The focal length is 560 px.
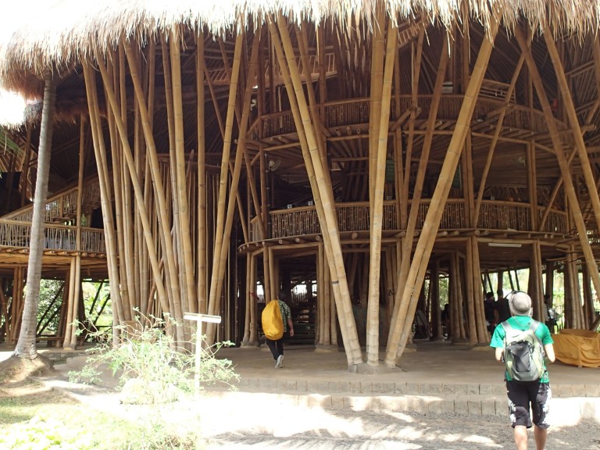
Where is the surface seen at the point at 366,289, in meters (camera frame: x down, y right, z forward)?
(1.86, 1.90, 16.19)

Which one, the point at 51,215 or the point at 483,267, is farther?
the point at 483,267

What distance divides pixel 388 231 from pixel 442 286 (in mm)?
24550

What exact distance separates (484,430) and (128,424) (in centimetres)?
369

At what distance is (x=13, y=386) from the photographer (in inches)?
375

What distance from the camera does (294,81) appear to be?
28.1ft

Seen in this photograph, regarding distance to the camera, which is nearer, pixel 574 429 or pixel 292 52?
pixel 574 429

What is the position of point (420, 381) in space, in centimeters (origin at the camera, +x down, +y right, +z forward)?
(213, 165, 765)

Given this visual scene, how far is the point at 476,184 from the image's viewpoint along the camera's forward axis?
18.3 metres

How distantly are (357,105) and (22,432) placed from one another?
1108 cm

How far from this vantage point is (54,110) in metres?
12.1

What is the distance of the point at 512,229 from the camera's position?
14.3m

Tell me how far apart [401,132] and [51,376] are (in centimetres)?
934

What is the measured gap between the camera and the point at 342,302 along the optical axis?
8.78 m

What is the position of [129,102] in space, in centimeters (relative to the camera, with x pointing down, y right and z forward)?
(-314, -437, 1438)

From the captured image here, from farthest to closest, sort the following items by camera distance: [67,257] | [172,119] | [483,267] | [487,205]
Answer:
[483,267], [67,257], [487,205], [172,119]

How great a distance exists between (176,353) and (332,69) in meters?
12.8

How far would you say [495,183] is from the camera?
1937 centimetres

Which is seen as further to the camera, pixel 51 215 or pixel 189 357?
pixel 51 215

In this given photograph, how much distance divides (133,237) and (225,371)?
29.0ft

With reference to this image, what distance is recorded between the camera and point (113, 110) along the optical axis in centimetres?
1035

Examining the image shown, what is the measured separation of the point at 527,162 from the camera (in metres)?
14.9

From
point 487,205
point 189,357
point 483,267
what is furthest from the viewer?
point 483,267
